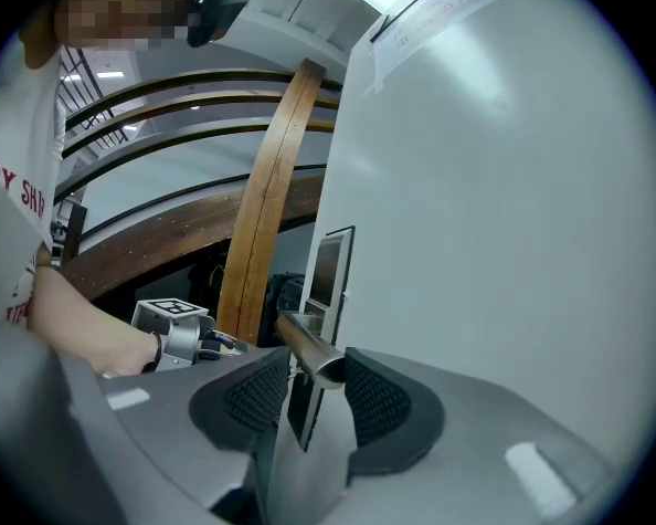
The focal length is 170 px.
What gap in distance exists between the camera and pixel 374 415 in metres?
0.063

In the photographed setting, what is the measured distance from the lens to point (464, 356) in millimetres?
79

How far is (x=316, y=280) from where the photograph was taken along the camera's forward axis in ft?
0.802

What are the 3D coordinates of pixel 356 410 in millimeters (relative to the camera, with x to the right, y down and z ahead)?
(18, 86, 77)

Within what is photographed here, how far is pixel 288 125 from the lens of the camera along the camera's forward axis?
2.033 feet

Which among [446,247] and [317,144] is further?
[317,144]

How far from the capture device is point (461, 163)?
0.335 feet

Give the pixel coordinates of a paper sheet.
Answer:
(431,21)

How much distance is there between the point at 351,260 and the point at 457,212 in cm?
12.5

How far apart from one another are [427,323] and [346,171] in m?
0.255

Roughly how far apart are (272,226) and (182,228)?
0.374 meters

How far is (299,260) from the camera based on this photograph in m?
2.024

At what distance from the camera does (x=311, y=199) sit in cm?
85.3

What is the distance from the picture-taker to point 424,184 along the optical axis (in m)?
0.132

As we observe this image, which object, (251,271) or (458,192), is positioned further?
(251,271)

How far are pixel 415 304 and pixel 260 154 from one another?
71.3 cm

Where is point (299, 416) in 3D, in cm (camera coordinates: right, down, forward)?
(-4.0, 23.4, 19.7)

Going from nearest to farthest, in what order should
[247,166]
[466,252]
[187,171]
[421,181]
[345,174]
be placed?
[466,252] < [421,181] < [345,174] < [187,171] < [247,166]
